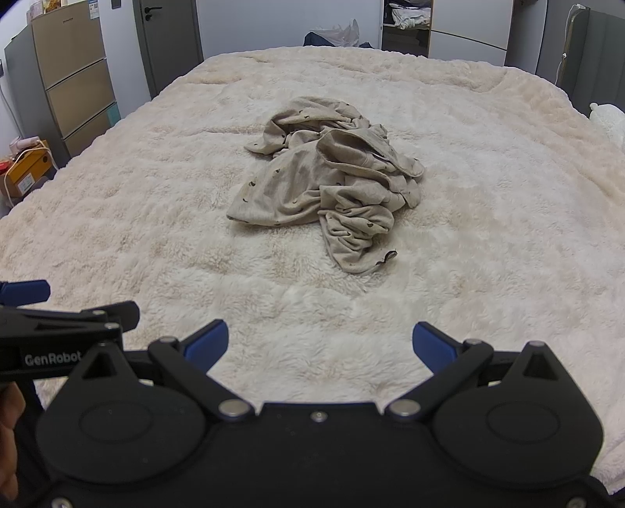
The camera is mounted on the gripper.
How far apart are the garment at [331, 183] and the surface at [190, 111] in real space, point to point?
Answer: 581mm.
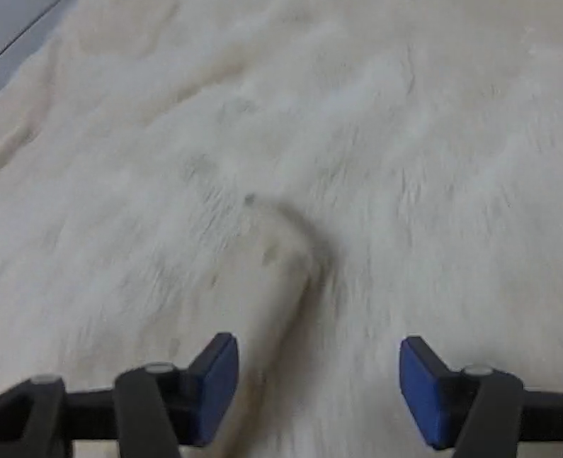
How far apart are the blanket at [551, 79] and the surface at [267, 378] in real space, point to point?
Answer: 188mm.
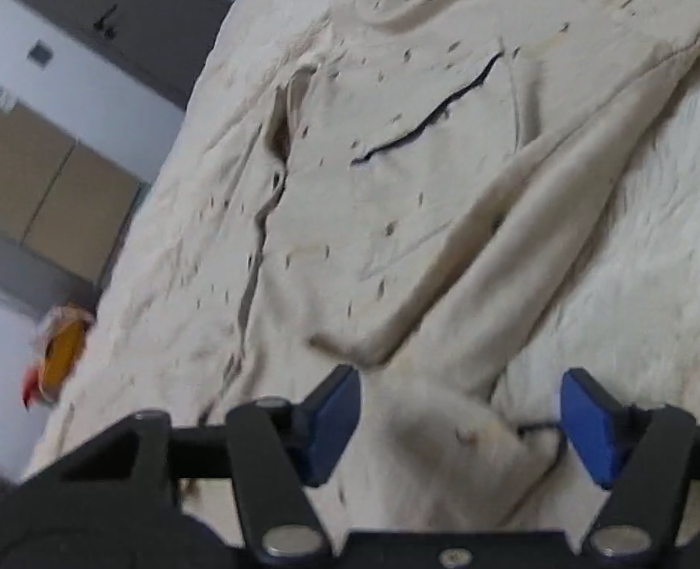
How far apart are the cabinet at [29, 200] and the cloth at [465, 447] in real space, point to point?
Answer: 1539mm.
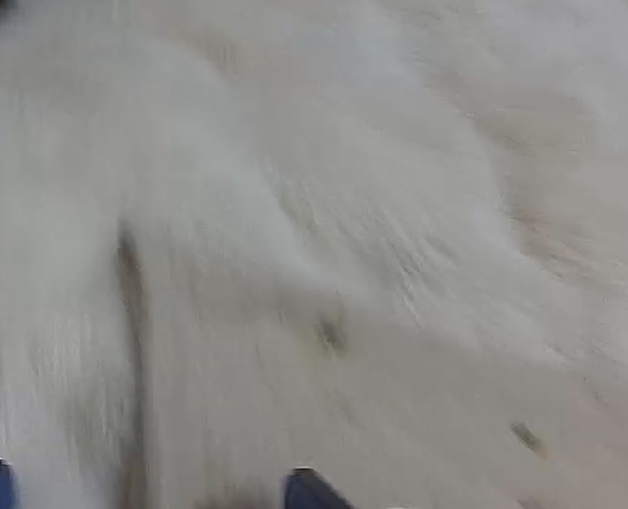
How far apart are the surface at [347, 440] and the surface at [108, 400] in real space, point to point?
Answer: 67mm.
